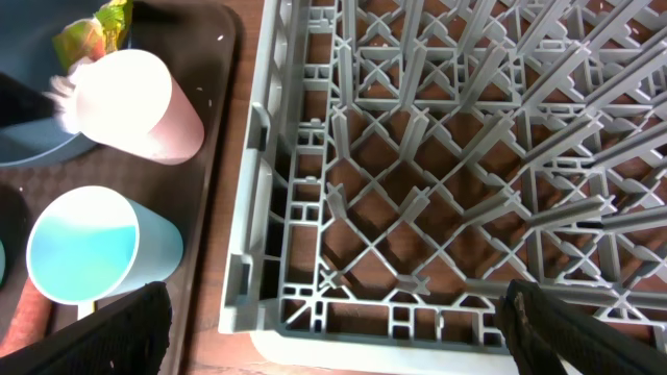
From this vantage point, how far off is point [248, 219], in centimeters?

20.3 centimeters

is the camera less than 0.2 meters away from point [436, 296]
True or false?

false

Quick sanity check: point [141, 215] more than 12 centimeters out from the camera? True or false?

true

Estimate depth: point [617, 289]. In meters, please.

0.245 meters

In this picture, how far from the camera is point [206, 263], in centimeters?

29.7 centimeters

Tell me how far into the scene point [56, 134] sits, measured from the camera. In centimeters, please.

33.5 centimeters

